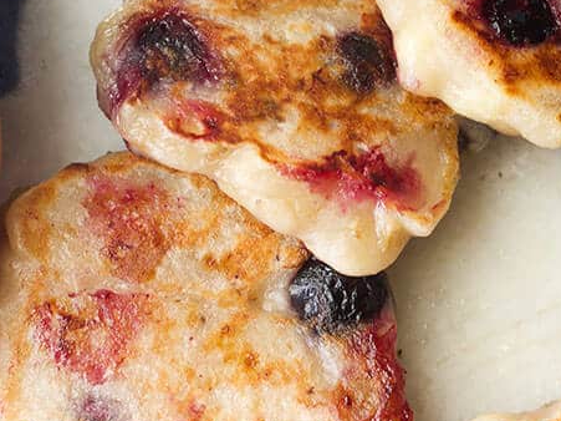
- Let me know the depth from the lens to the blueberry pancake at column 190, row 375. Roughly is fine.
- 27 centimeters
